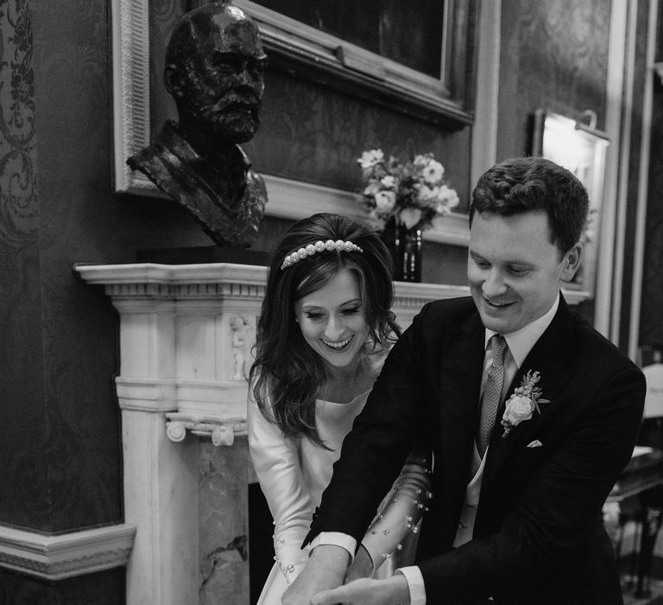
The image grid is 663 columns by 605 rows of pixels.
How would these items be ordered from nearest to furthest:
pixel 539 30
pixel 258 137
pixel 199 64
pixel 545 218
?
pixel 545 218 < pixel 199 64 < pixel 258 137 < pixel 539 30

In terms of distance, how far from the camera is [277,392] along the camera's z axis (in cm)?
182

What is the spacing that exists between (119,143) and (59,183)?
25 cm

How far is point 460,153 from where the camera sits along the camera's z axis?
4.37 m

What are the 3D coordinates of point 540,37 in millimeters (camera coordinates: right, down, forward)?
(1370, -1732, 4949)

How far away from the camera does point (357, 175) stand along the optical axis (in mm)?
3666

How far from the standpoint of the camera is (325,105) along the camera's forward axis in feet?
11.4

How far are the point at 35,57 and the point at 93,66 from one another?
0.67 ft

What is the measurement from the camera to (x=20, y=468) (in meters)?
2.45

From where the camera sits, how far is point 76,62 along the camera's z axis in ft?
8.04

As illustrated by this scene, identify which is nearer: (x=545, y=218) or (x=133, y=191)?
(x=545, y=218)

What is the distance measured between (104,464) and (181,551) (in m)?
0.39

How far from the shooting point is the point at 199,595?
8.39 ft

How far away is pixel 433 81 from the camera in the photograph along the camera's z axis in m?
4.12

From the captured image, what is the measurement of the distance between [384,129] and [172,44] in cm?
163

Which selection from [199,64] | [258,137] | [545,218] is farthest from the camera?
[258,137]

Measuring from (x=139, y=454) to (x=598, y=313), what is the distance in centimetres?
408

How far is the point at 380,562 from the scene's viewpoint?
156 cm

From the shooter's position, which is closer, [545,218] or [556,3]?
[545,218]

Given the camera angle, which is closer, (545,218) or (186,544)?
(545,218)

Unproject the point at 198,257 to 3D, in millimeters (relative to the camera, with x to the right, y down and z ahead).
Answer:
(-421, -141, 2400)

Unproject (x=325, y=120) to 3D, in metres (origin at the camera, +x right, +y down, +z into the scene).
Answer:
(-0.03, -0.84, 3.49)

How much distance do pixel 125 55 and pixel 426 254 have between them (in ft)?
6.79
